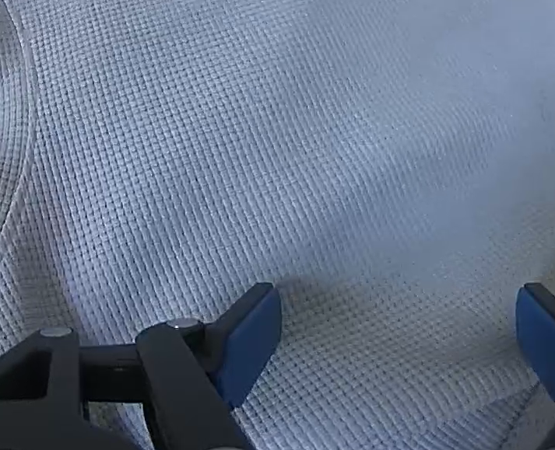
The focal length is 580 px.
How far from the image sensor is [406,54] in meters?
0.204

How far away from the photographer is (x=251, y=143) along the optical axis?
18.0 cm

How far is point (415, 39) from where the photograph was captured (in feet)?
0.681

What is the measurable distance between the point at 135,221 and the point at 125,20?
75mm

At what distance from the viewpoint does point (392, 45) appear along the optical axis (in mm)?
205

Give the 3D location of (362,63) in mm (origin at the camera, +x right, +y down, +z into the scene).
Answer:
(29, -57, 198)

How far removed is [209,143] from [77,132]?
4.2 cm

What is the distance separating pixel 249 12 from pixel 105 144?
0.237 feet

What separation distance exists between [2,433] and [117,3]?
0.165 meters

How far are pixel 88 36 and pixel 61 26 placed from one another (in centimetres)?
1.2

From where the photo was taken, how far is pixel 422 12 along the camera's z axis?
21.5 centimetres

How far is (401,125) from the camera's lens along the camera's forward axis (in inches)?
7.32

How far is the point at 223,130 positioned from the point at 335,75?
4.6 centimetres

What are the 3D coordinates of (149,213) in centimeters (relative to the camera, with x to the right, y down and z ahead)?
(-3.8, -0.3, 16.7)

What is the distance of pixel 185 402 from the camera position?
80 millimetres

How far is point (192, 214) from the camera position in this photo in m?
0.170

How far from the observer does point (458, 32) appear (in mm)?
214

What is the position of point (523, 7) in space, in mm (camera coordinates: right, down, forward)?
(106, -97, 227)
